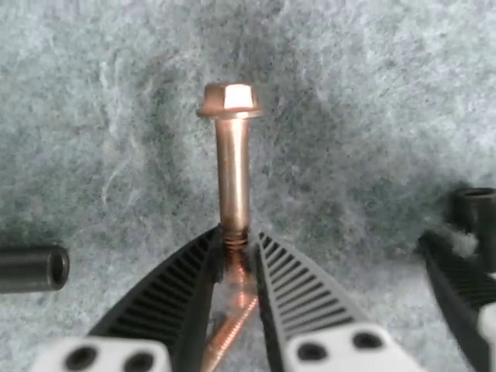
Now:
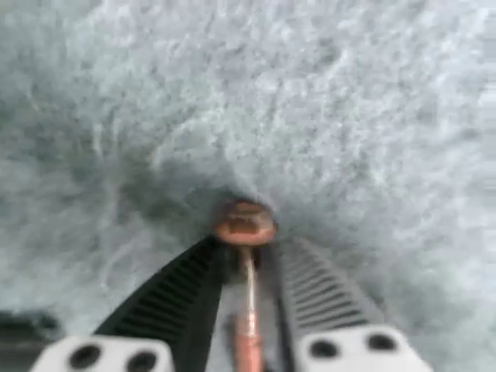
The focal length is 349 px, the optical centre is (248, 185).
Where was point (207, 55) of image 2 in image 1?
[187, 9]
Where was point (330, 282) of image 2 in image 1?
on the gripper
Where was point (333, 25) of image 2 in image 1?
out of view
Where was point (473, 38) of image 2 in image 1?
out of view
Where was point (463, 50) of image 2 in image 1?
out of view
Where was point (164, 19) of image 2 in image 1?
out of view
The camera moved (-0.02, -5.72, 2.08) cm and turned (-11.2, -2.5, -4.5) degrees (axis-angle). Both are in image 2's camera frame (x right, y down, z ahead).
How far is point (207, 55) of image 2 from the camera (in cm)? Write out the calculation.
Match in image 1: (187, 9)
Lens distortion: small
Corrected for the turn = (187, 9) rotated by (11.2, 2.5, 4.5) degrees = (214, -90)
Disparity in y = -90 - 55 = -145 px
Pixels from centre = -90 - 185 = -275 px
Depth = (focal length · move down - pixels from centre · move ahead) / disparity = (349 · (-5.72) - (-275) · 2.08) / (-145) = (-1996.28 - (-572)) / (-145) = -1424.28 / (-145) = 9.8 cm
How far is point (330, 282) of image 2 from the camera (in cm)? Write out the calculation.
Match in image 1: it moves with the camera, so can't triangulate
Depth ≈ 9.2 cm
